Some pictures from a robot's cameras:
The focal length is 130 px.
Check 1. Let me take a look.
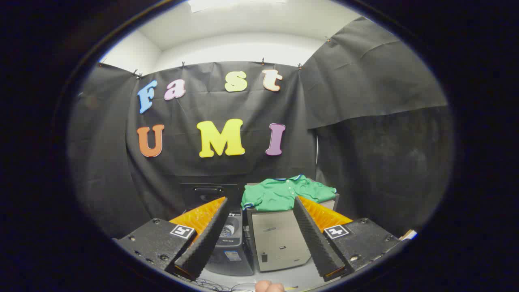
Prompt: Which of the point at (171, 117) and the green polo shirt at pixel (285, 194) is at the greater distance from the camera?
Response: point at (171, 117)

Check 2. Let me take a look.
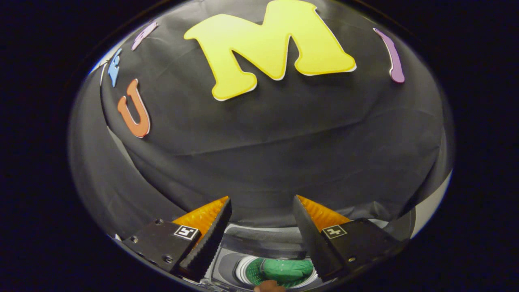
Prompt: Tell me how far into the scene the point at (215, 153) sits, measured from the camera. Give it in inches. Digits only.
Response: 17.7

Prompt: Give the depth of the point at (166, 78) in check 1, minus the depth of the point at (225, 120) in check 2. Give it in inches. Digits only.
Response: 18.4

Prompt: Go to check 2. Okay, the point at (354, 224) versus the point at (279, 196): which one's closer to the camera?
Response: point at (354, 224)

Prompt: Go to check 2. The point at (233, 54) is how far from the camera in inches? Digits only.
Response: 9.1

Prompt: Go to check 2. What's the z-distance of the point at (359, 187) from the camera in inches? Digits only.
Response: 18.3

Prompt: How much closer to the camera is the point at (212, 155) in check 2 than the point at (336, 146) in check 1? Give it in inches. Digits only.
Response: 12.1

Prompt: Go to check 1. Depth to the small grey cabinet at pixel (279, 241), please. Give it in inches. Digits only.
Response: 16.7

